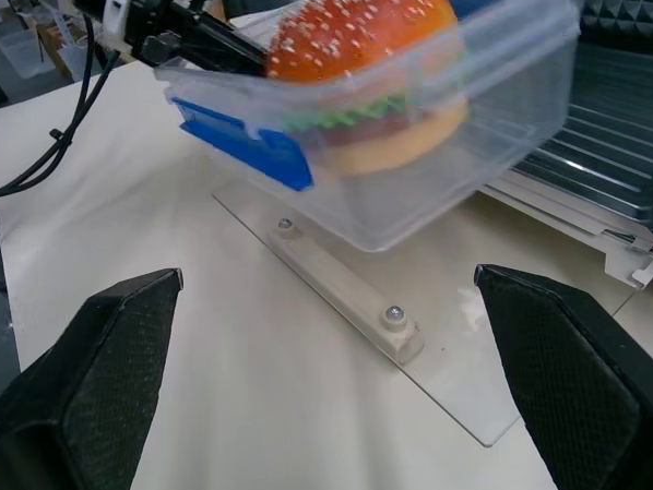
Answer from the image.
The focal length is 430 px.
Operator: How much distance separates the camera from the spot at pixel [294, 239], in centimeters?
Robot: I'd estimate 28.6 centimeters.
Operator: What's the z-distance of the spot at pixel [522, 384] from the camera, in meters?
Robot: About 0.082 meters.
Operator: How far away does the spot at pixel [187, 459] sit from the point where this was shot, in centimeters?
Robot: Looks like 20.4 centimeters.
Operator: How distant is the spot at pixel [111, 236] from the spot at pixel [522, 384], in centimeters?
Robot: It comes to 33.7 centimeters.
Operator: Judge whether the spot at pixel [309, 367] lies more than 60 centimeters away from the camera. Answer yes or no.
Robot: no
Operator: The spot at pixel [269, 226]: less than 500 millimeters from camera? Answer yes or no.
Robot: yes
